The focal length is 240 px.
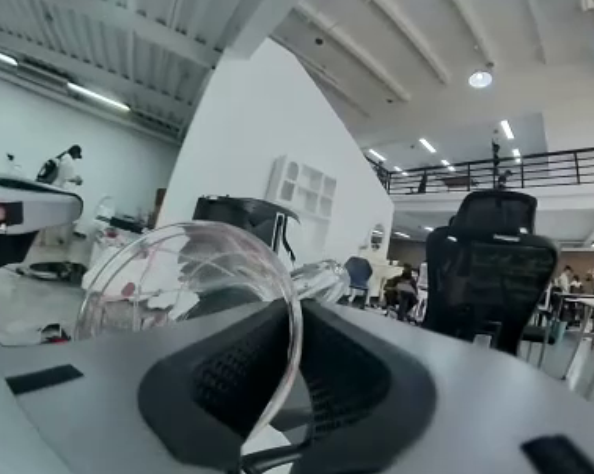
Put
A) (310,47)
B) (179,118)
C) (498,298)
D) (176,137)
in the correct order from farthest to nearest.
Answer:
(310,47), (176,137), (179,118), (498,298)

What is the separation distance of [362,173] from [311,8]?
14.328ft

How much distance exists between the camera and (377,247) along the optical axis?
469.3 centimetres

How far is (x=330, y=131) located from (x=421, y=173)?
4.86m

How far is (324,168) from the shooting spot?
3581 mm

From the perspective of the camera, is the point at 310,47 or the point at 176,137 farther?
the point at 310,47

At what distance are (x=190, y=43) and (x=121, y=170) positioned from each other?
320.5 cm

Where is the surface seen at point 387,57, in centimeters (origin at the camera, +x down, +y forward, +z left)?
(-502.8, 524.2, -266.8)

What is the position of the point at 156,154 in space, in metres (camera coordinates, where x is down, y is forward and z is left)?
(-1.578, 4.200, 2.907)

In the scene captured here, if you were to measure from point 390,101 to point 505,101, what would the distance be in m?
3.84

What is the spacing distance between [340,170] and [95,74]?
14.515ft

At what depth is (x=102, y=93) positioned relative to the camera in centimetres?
294.3

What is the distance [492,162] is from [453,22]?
12.072 feet

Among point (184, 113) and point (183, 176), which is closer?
point (183, 176)

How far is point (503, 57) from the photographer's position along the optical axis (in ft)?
12.14

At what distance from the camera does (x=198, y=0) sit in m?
1.29

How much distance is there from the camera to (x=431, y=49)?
4519mm

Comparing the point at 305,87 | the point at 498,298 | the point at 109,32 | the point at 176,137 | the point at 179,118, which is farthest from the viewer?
the point at 176,137

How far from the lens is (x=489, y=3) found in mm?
2552

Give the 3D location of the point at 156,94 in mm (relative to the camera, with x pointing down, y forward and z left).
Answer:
(-2175, 2987, 2299)

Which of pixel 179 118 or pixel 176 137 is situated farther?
pixel 176 137

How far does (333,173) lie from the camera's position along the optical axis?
3.71 meters

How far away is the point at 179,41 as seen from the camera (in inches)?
68.52
